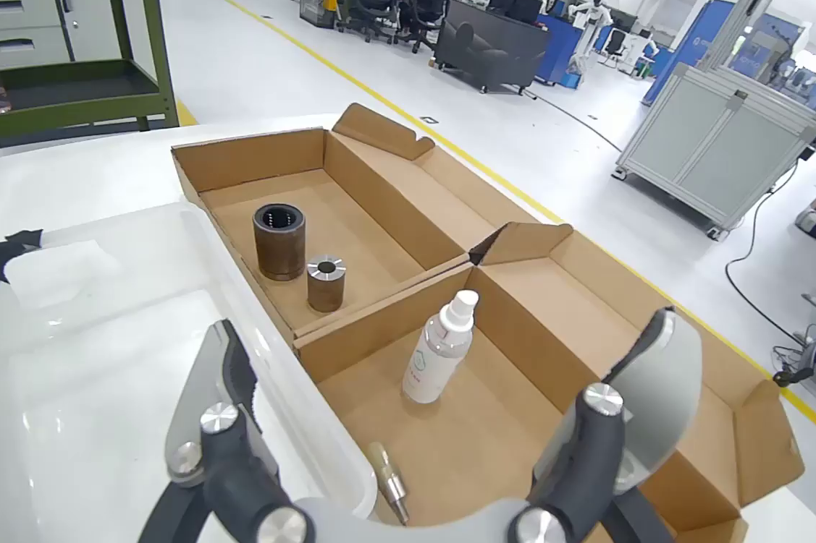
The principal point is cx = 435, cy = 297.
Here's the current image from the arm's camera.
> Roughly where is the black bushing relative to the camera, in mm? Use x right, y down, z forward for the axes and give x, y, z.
-151, -53, 352
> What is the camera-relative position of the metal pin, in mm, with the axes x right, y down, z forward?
-30, 148, 269
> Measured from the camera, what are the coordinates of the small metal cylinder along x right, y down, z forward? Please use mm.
-101, -9, 347
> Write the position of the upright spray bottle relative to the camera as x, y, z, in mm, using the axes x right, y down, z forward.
9, 49, 273
